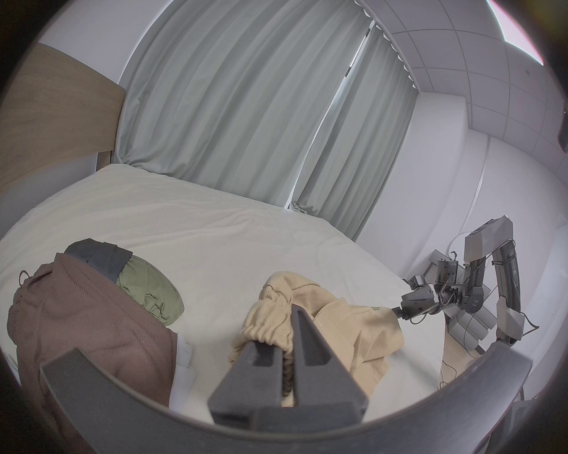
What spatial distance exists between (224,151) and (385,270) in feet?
4.66

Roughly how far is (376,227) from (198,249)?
87.55 inches

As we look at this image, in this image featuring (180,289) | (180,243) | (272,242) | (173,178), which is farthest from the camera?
(173,178)

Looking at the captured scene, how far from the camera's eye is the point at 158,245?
32.9 centimetres

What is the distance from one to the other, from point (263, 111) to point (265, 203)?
0.72 m

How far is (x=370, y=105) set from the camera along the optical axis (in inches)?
48.19

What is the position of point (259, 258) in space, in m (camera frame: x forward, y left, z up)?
(0.498, 0.079, -0.102)

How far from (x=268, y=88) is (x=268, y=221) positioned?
95.4 centimetres

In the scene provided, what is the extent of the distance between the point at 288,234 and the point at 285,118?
89.5cm

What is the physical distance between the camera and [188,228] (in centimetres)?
46.0

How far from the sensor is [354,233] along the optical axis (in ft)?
6.91

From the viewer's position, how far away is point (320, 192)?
151.5 cm

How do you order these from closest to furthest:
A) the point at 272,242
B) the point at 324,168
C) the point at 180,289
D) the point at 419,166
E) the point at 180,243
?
the point at 180,289, the point at 180,243, the point at 272,242, the point at 324,168, the point at 419,166

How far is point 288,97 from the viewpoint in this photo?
3.085ft

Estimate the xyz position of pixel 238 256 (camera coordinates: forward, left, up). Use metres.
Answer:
(0.458, 0.138, -0.090)

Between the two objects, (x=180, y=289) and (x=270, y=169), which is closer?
(x=180, y=289)

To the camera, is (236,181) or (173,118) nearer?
(173,118)

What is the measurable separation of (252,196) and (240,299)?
1039 millimetres

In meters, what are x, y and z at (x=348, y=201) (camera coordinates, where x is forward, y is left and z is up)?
(1.736, -0.771, 0.306)

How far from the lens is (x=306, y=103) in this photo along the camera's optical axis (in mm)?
1018

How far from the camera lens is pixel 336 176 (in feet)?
4.92

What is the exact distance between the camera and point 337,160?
1.39 meters

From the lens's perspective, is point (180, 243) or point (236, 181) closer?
point (180, 243)
